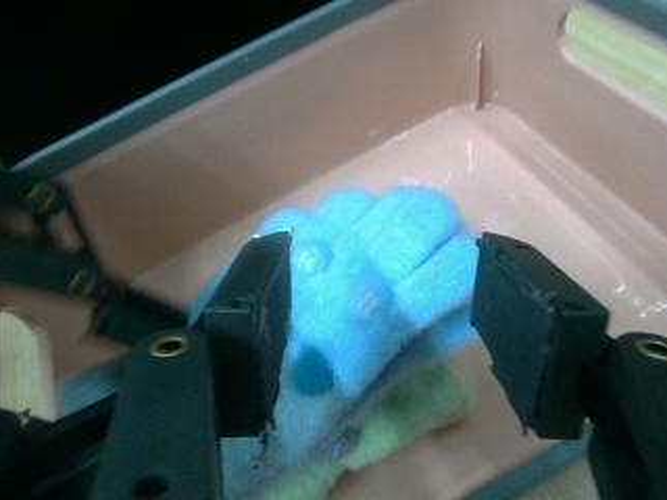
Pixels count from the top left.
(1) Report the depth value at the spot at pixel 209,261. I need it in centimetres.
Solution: About 25.1 centimetres
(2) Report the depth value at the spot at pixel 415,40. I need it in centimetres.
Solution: About 22.9 centimetres
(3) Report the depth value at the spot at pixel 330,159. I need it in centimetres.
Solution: About 25.8 centimetres
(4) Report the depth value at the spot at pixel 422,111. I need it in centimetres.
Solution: About 26.2 centimetres
